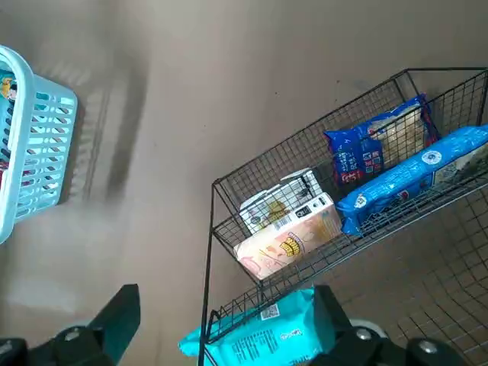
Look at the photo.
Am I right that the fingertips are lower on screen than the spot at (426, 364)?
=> No.
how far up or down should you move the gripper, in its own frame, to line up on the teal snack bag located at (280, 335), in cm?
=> In gripper coordinates, the vertical correction needed to align with the teal snack bag located at (280, 335) is 7cm down.
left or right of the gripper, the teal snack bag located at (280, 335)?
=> Measured against the claw, the teal snack bag located at (280, 335) lies right.
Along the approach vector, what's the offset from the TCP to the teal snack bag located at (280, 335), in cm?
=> To be level with the teal snack bag located at (280, 335), the gripper must still advance 7cm.
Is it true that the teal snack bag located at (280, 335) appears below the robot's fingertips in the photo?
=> Yes.
